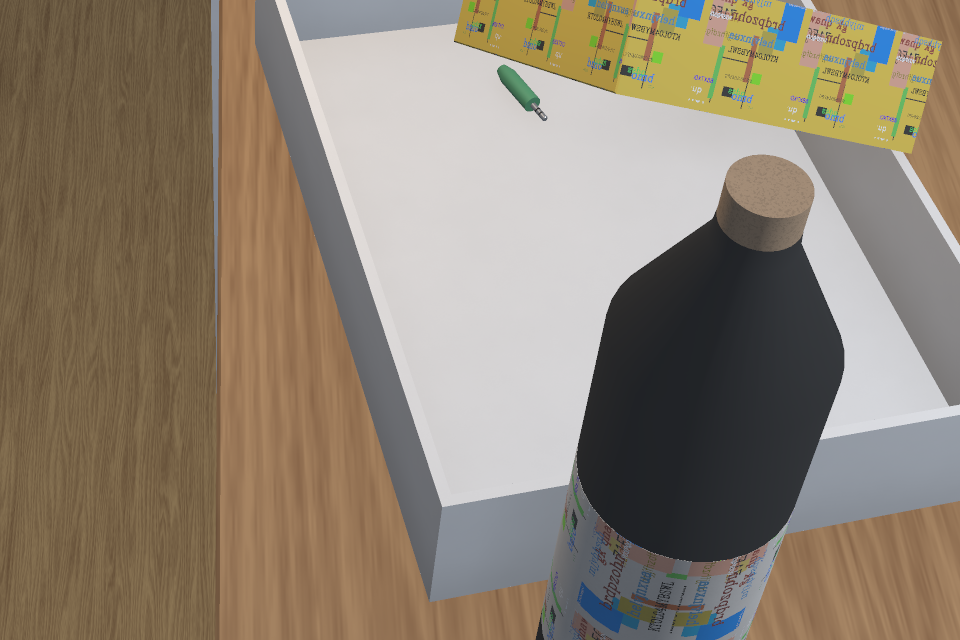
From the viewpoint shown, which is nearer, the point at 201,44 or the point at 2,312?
the point at 2,312

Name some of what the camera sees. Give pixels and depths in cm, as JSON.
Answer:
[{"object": "bottle", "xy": [698, 425], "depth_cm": 65.7}]

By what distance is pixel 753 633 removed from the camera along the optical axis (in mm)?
880

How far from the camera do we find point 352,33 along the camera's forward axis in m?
1.130

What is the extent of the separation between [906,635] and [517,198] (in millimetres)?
325

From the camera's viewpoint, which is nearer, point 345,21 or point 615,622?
point 615,622

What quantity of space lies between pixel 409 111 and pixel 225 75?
0.361 feet

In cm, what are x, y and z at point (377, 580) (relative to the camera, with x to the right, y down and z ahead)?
(-4.8, 12.1, 88.0)

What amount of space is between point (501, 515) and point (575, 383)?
14.6 cm

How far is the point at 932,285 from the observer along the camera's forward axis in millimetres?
979

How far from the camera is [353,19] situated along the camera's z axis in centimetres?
112.2

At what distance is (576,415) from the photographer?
95.3 centimetres

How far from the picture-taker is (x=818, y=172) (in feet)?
3.572

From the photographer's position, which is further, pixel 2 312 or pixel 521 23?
pixel 2 312

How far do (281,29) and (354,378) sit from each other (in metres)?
0.205

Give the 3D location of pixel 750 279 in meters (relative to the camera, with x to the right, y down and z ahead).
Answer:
(0.091, -0.014, 0.637)

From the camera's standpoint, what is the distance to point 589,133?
1.093 m

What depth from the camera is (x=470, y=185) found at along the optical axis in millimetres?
1055
